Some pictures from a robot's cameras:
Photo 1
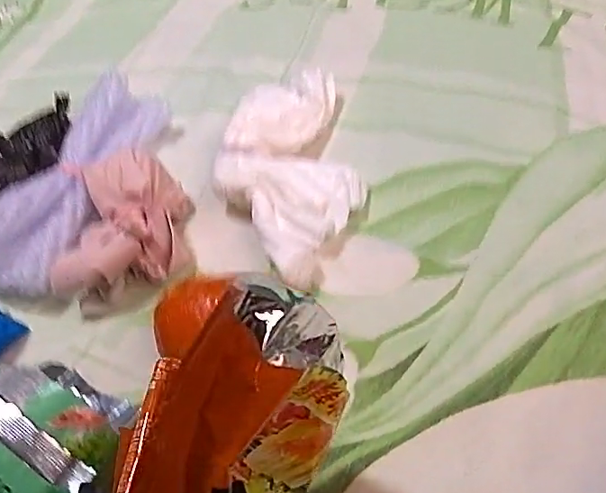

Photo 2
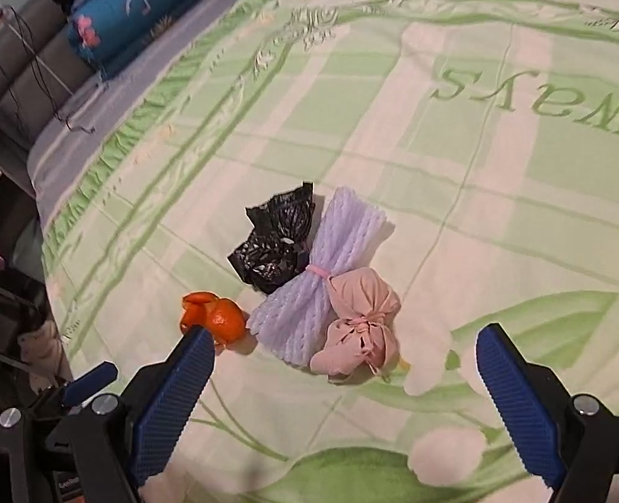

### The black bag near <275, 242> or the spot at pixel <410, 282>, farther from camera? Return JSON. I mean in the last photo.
{"result": "black bag near <275, 242>"}

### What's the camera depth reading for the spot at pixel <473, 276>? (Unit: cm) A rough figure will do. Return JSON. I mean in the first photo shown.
{"result_cm": 22}

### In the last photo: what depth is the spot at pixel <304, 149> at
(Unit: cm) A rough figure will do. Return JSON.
{"result_cm": 43}

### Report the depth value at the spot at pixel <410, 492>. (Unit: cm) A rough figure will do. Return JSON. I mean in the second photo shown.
{"result_cm": 20}

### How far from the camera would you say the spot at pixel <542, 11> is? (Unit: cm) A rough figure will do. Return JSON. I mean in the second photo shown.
{"result_cm": 34}

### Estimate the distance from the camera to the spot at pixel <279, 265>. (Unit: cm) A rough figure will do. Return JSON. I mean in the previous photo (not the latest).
{"result_cm": 22}

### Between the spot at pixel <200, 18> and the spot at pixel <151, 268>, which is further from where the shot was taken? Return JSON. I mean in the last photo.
{"result": "spot at pixel <200, 18>"}

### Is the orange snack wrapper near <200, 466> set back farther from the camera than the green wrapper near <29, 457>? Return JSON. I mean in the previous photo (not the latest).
{"result": false}

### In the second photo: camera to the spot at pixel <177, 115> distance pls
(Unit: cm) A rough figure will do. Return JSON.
{"result_cm": 68}

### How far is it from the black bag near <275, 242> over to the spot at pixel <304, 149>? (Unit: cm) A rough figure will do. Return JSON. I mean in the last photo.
{"result_cm": 15}

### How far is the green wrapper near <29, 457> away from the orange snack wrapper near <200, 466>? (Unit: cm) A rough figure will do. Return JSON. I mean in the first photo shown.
{"result_cm": 10}

